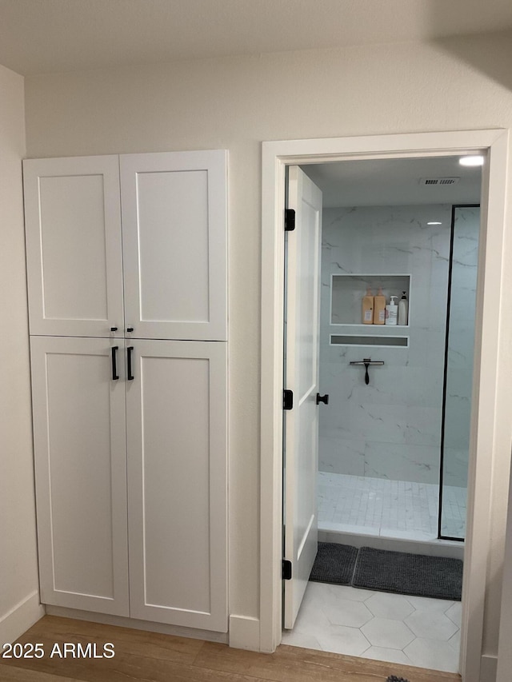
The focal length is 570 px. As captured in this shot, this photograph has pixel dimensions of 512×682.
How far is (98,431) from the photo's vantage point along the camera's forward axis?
2541mm

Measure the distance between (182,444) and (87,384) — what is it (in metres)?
0.51

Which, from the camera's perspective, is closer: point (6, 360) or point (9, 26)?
point (9, 26)

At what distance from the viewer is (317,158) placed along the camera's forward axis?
2.22 meters

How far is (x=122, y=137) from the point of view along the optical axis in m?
2.39

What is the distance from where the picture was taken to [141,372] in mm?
2455

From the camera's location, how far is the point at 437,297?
4355 millimetres

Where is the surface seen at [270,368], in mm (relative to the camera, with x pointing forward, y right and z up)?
(2326, 60, -114)

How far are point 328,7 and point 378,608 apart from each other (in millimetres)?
2622

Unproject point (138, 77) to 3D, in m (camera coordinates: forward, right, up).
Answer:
(2.34, -0.48, 1.09)

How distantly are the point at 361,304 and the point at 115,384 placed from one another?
260 cm

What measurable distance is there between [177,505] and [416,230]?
2.88 m

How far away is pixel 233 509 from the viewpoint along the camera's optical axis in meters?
2.44

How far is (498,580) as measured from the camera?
2.18 meters

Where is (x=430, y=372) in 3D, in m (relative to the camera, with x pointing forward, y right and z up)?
(4.42, 1.35, -0.25)

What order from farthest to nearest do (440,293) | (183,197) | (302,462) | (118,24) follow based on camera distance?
(440,293), (302,462), (183,197), (118,24)

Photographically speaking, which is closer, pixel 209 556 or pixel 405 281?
pixel 209 556

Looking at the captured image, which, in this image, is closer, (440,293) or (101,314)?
(101,314)

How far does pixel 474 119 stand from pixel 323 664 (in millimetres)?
2239

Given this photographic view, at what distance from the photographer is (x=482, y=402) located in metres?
2.12

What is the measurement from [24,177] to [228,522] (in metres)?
1.75

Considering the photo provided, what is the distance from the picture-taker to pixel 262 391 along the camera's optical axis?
2342 millimetres

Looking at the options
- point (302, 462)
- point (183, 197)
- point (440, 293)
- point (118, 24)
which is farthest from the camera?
point (440, 293)
